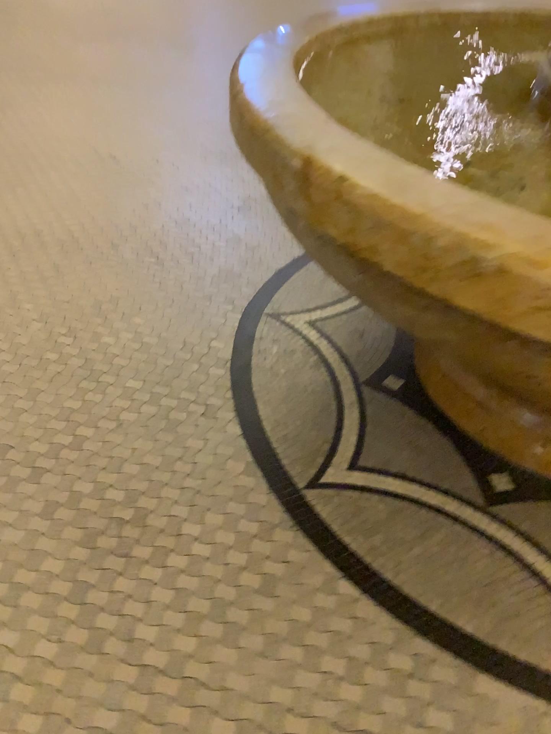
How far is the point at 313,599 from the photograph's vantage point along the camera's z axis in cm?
120

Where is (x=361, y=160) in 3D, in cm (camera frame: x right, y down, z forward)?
(13, -29, 88)

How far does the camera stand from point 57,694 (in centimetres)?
105

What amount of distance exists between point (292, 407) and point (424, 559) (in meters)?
0.52

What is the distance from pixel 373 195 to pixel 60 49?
4340 mm

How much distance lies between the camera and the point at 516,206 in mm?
1660

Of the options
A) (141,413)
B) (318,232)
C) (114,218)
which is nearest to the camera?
(318,232)

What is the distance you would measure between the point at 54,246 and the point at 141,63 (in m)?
2.51

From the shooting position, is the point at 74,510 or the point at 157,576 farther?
the point at 74,510

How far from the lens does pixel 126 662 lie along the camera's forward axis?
3.59ft

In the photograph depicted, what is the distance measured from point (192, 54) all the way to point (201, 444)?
148 inches

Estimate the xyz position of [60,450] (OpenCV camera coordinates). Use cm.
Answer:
(-52, 22, 147)

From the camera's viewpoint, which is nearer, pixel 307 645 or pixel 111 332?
pixel 307 645

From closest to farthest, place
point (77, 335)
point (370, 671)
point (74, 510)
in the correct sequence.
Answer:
point (370, 671), point (74, 510), point (77, 335)

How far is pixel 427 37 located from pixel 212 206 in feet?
3.35

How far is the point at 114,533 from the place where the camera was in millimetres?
1297

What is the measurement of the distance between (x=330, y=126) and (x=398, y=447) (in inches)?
32.3

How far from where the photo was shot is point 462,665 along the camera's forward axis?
1110mm

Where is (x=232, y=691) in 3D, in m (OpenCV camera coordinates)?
(-0.07, 0.58, 1.06)

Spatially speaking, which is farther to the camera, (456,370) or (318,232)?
(456,370)

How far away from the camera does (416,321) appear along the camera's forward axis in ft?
2.96

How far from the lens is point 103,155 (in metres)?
2.88

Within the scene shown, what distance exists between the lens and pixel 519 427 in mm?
1456
